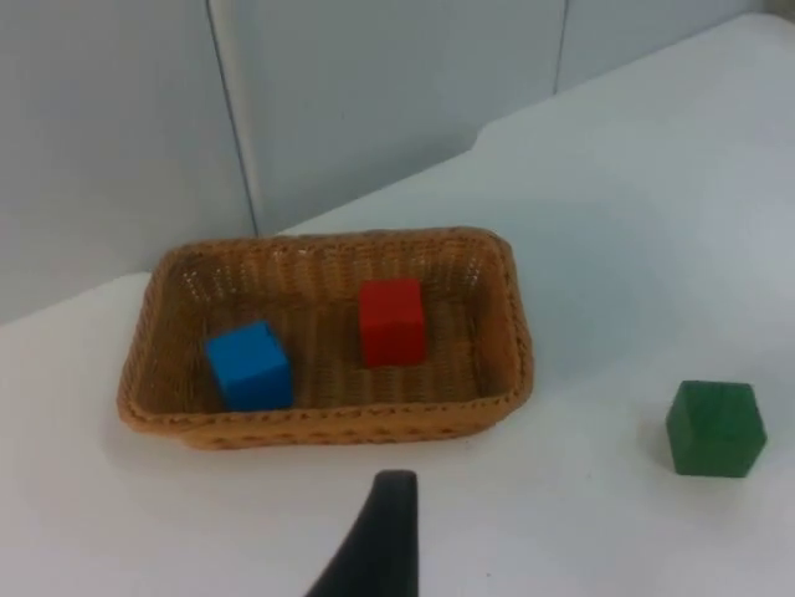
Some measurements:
Quick check: width of the green cube seen at <714, 427>? Tell me briefly. Answer: Around 6.8 cm across.
dist the blue cube seen at <250, 363> to the basket seen at <324, 427>? Tell me briefly. Answer: Looks like 7.9 cm.
Let me know the length of the basket seen at <324, 427>. Tell me briefly. Answer: Somewhere around 29.3 cm.
What's the range from the camera to the blue cube seen at <250, 363>? Tell me briefly. Answer: Somewhere near 55.1 cm.
